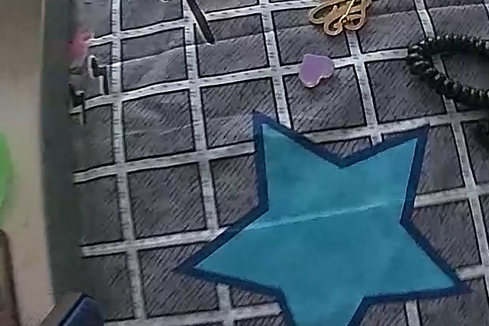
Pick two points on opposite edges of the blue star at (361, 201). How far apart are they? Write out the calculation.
True size: about 11.3 cm
Edges: (276, 300), (425, 129)
Apparent size = sqrt((425 - 276)^2 + (300 - 129)^2) = 227 px
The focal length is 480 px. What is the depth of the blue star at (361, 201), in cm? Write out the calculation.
Distance = focal length * true size / apparent size = 480 * 11.3 / 227 = 23.9 cm
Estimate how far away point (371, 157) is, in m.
0.235
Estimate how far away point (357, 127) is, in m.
0.240
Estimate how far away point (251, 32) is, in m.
0.253
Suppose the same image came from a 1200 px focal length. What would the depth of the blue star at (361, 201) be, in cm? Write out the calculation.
Distance = focal length * true size / apparent size = 1200 * 11.3 / 227 = 59.7 cm
